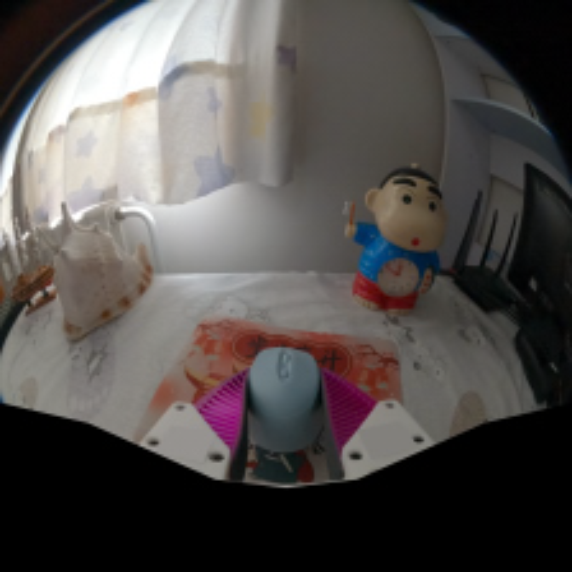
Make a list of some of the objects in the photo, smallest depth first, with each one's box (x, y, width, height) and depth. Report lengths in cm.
1. red printed mat: [135, 319, 266, 164]; 24.6 cm
2. cartoon boy figurine clock: [345, 163, 102, 151]; 27.6 cm
3. white metal pipe: [115, 204, 48, 69]; 45.0 cm

